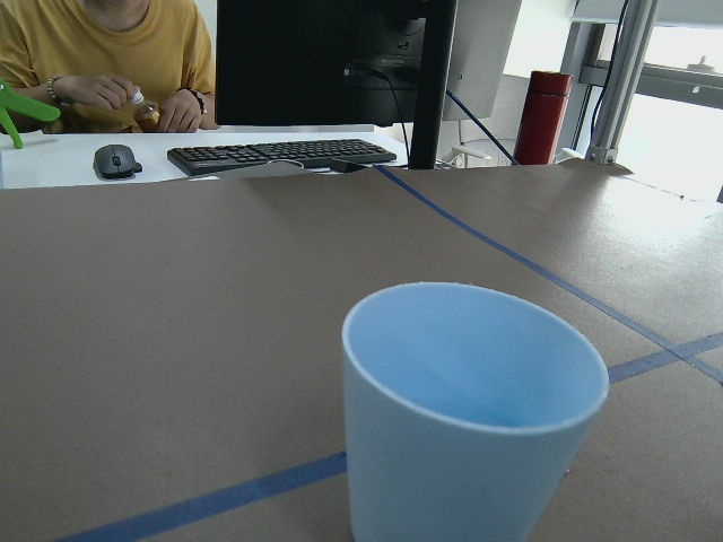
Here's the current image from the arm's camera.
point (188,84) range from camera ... 50.5 in
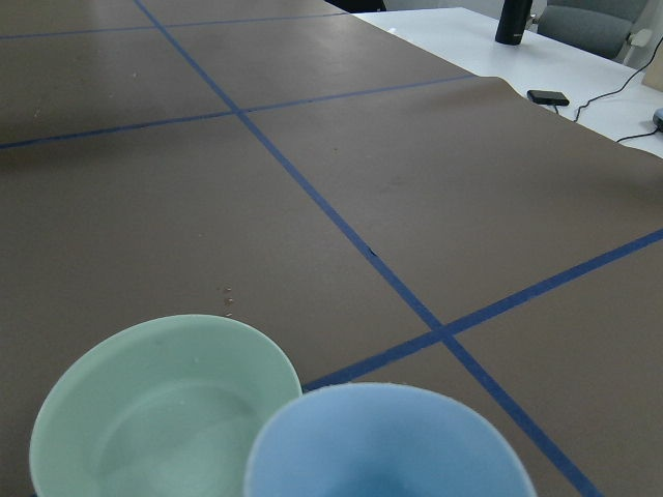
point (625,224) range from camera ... 18.5 in
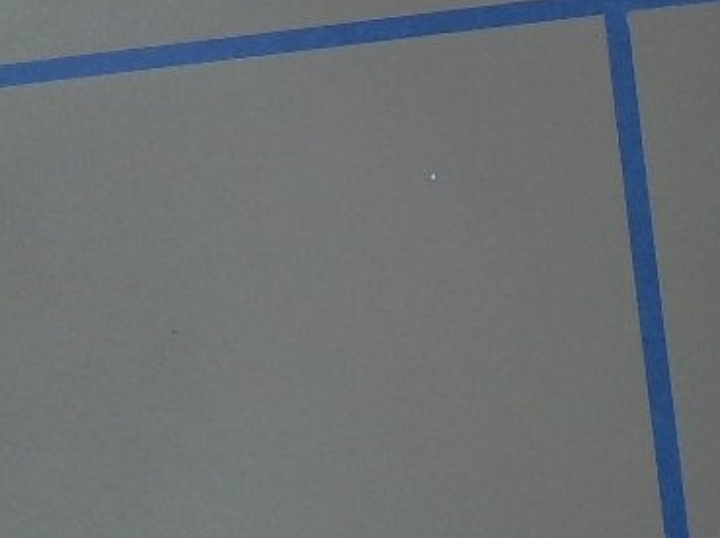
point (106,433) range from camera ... 16.5 in
